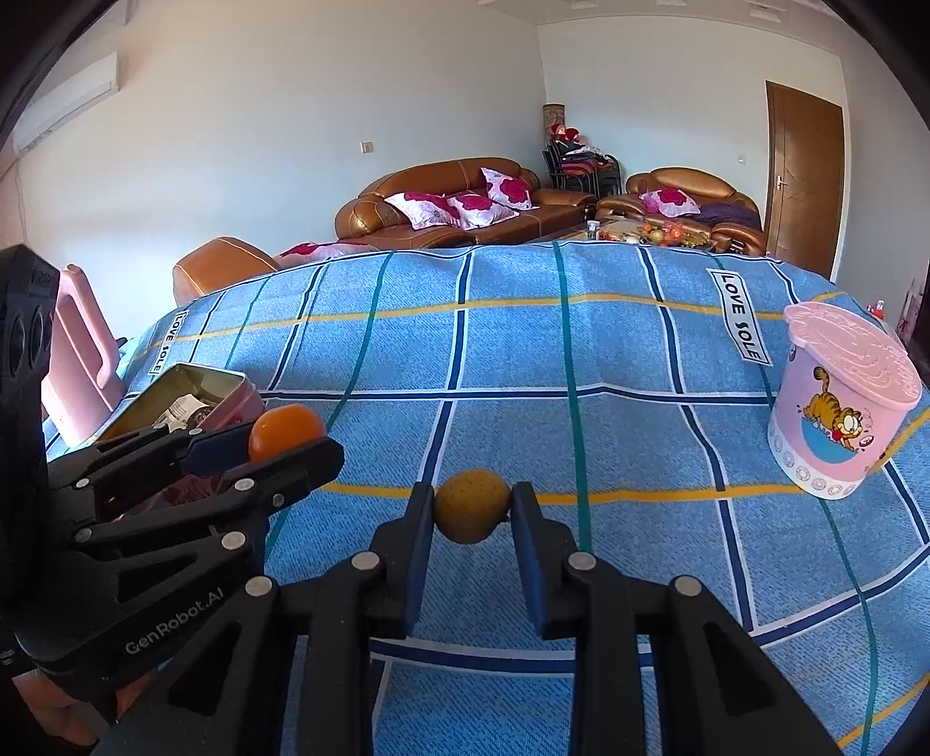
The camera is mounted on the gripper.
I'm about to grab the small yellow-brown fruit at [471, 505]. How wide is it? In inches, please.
1.1 inches
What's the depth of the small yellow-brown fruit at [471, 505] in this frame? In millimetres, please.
110 millimetres
